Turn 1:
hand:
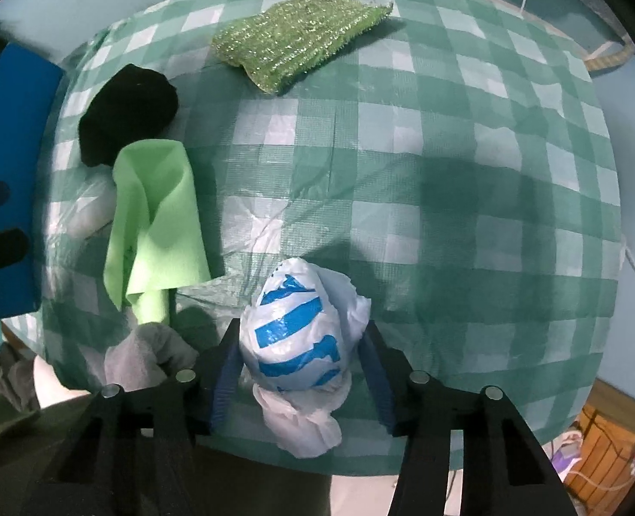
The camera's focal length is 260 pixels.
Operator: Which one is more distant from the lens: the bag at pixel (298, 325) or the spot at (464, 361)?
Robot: spot at (464, 361)
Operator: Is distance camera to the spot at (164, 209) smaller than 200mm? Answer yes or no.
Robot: yes
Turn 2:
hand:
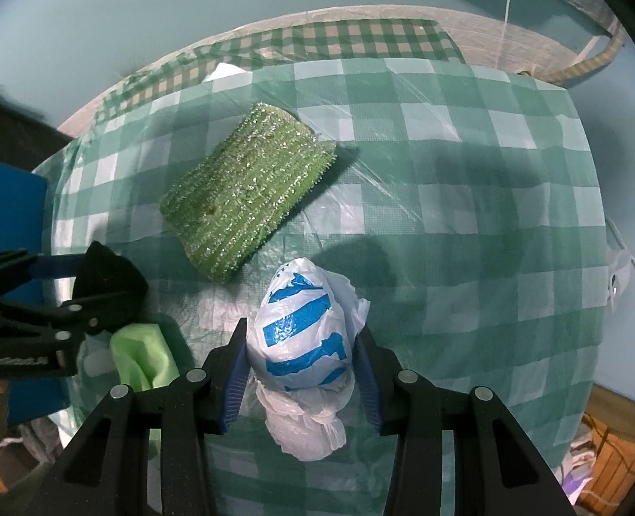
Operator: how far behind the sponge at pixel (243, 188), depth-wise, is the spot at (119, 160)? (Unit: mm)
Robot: 34
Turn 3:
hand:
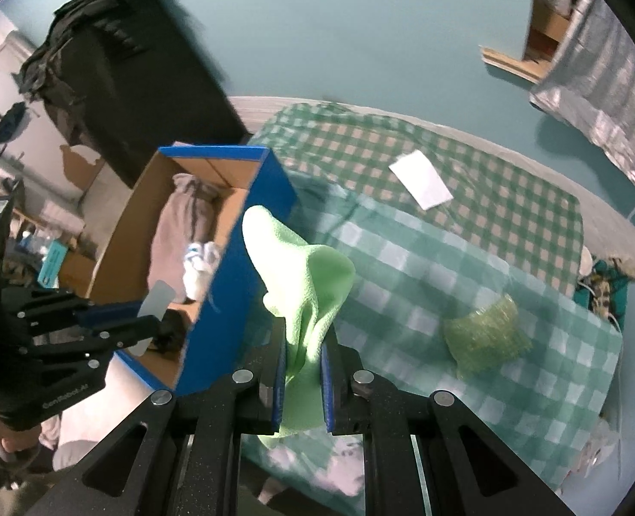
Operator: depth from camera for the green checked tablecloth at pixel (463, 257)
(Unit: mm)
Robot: 306
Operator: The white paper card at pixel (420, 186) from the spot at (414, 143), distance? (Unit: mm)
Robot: 167
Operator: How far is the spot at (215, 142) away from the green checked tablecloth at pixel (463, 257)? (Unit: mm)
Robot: 1160
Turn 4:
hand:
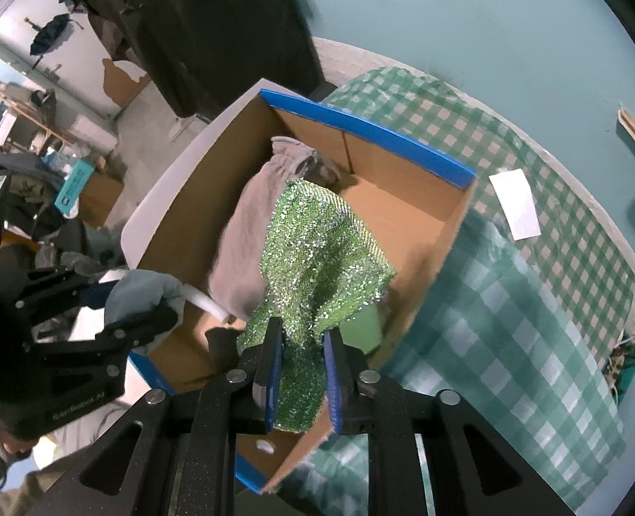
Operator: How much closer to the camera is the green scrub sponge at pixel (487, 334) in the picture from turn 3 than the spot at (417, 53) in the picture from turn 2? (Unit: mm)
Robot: 223
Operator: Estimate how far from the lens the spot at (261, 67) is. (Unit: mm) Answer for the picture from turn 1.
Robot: 117
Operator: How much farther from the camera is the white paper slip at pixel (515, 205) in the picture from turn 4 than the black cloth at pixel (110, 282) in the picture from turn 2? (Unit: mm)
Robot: 411
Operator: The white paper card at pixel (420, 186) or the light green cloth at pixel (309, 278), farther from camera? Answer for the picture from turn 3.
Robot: white paper card
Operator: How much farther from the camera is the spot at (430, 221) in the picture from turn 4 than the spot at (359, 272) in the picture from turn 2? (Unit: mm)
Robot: 129
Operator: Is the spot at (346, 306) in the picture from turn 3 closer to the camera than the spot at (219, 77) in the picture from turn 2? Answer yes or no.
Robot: yes
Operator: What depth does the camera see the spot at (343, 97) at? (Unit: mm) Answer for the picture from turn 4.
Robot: 730
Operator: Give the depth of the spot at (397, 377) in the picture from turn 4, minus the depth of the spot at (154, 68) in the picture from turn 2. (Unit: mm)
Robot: -304
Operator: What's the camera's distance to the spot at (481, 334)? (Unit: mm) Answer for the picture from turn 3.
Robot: 259
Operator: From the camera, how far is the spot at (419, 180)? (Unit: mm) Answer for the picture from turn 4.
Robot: 226
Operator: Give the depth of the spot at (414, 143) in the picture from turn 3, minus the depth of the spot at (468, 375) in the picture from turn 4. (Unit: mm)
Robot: 517
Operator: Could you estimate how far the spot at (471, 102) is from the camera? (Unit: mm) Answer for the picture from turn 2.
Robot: 142
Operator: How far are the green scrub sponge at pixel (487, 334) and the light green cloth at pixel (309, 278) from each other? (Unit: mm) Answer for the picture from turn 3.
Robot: 272
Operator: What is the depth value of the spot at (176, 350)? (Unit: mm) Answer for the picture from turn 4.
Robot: 271
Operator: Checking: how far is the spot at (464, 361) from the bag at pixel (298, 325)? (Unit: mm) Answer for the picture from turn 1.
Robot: 104
